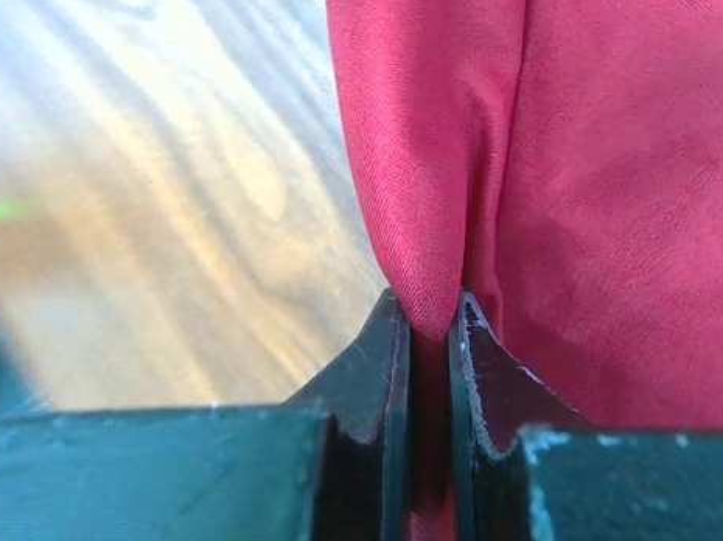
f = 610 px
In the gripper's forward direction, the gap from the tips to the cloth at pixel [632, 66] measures 25 mm.
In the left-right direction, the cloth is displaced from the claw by 41 mm right.
